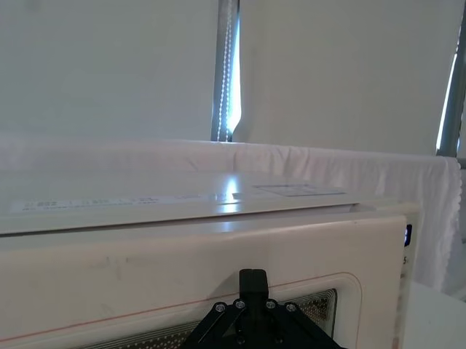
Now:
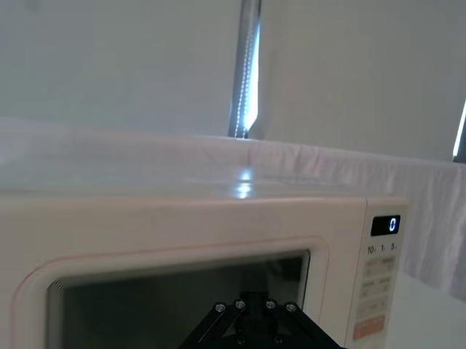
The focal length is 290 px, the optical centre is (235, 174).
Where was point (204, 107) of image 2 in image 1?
[183, 109]
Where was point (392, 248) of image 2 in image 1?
[404, 262]
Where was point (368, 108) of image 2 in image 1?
[353, 105]
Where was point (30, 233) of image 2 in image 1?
out of view
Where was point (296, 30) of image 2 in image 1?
[278, 25]
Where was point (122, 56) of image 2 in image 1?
[90, 56]
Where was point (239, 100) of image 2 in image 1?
[221, 101]
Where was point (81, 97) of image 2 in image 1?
[45, 102]
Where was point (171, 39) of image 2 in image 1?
[144, 37]
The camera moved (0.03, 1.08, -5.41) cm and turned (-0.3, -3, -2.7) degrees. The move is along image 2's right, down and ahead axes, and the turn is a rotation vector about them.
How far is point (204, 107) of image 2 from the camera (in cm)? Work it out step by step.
Same point in image 1: (183, 109)
Lens distortion: small
Without the rotation = (183, 109) rotated by (0.3, 3, 2.7) degrees = (202, 106)
Parallax in x = 202 − 204 = -2 px, too small to triangulate
Estimated depth ≈ 82.1 cm
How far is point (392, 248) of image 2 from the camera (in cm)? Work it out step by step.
Same point in image 1: (404, 262)
Lens distortion: small
Without the rotation = (404, 262) rotated by (0.3, 3, 2.7) degrees = (420, 272)
Parallax in x = 420 − 392 = 28 px
Pixels from centre = 420 − 235 = 185 px
Depth = (focal length × move right − pixels from centre × move ahead) / parallax = (290 × 0.03 − 185 × (-5.41)) / 28 = (8.7 − (-1000.85)) / 28 = 1009.55 / 28 = 36.1 cm
